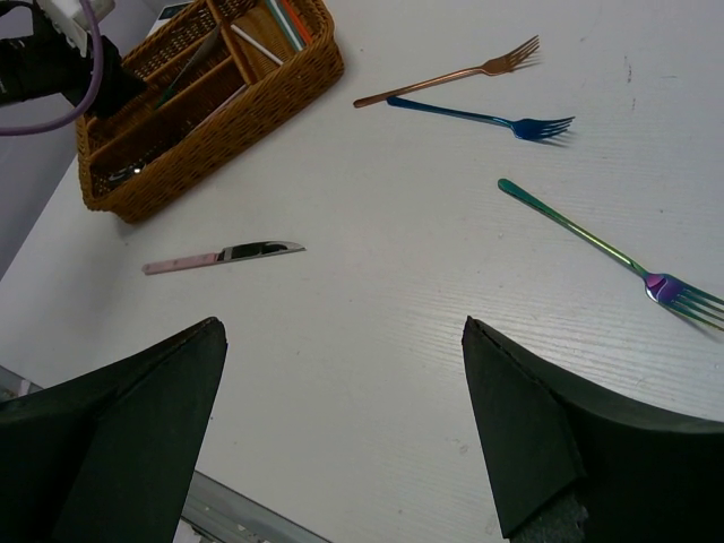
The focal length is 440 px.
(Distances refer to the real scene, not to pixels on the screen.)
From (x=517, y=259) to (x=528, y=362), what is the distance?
0.296 meters

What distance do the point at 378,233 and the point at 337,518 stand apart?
10.19 inches

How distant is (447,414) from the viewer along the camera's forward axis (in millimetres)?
352

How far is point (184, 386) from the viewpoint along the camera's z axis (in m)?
0.114

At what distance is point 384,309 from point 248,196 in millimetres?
247

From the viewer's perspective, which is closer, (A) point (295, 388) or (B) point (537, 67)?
(A) point (295, 388)

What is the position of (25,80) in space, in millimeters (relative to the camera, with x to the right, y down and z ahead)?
(-338, -198, 440)

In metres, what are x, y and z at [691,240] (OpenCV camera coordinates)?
(0.251, -0.029, 0.333)

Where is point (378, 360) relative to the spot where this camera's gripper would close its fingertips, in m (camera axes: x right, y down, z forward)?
(0.020, 0.056, 0.244)

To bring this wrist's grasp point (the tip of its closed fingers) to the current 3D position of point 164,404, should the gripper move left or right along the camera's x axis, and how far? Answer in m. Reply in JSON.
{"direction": "left", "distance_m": 0.040}

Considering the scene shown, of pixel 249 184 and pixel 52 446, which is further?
pixel 249 184

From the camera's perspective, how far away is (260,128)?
567mm

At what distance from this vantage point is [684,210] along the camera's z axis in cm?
34.3

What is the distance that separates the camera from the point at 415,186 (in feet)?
1.488

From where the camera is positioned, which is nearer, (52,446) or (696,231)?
(52,446)

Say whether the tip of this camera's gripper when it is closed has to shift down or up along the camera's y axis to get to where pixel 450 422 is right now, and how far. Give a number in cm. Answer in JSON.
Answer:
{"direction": "down", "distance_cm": 9.7}

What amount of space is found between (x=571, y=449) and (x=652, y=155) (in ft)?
1.271

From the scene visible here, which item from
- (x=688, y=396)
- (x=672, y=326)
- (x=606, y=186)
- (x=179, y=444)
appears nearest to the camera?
(x=179, y=444)

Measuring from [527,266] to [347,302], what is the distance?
16.7 cm

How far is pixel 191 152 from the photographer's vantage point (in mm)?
549

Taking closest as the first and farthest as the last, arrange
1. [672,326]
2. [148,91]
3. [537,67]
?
[672,326], [537,67], [148,91]

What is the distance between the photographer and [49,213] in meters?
0.721

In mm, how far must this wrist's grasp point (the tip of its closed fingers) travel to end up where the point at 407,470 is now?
243

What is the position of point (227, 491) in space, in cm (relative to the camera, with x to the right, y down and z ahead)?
(-12.3, 19.5, 40.2)

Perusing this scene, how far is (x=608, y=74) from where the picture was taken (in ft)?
1.373

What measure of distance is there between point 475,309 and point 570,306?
0.244ft

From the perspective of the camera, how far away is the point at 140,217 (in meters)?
0.603
